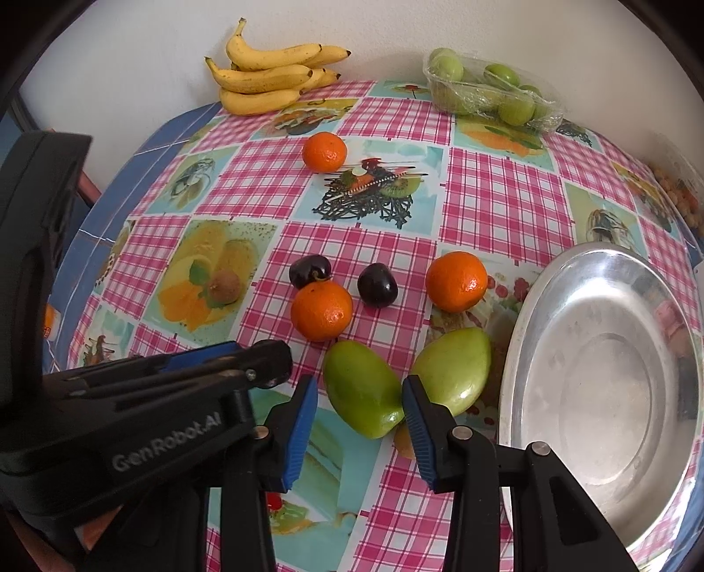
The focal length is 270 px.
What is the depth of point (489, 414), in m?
0.138
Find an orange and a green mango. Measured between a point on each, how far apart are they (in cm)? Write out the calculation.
Orange: pixel (456, 279), depth ≈ 14.0 cm
Green mango: pixel (363, 388), depth ≈ 12.5 cm
Difference in the image plane ≈ 7.4 cm
Depth difference = 14.0 - 12.5 = 1.5 cm
Distance = √(difference in the image plane² + depth difference²) = √(7.4² + 1.5²) = 7.6 cm
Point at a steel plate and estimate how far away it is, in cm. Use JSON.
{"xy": [566, 376], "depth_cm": 13.6}
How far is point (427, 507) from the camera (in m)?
0.122
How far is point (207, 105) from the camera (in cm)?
40.8
